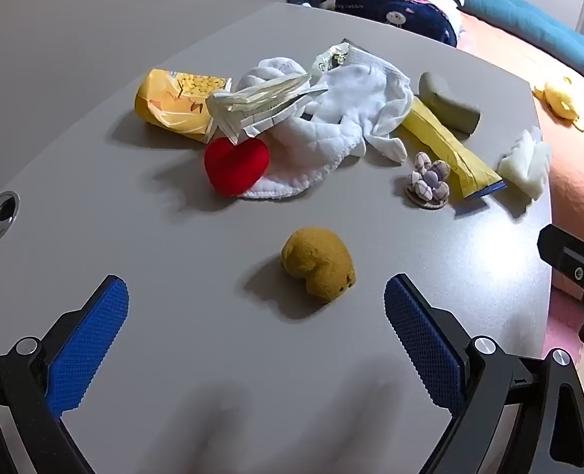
What's the range from the camera to point (x=471, y=352) in centimeters? -> roughly 7.4 centimeters
Distance of the grey table at (x=104, y=189) relative to the yellow snack bag at (x=175, y=104) in centimeters? -> roughly 10.6 centimeters
depth of the red heart plush at (x=236, y=166)
Answer in centimeters. -> roughly 21.5 centimeters
Of the two, the crumpled white wrapper at (x=262, y=104) and the grey table at (x=104, y=189), which is closest to the camera? -> the crumpled white wrapper
Give me the range from the camera to the grey-green block at (x=449, y=103). Answer in centimeters. -> roughly 26.5 centimeters
Given the brown plush toy at (x=318, y=263) and the long yellow packet at (x=449, y=148), return the one closer to the camera. -> the brown plush toy
Depth ordering question: the yellow snack bag at (x=175, y=104) in front of point (x=486, y=217) relative to the camera? (yes/no) -> no
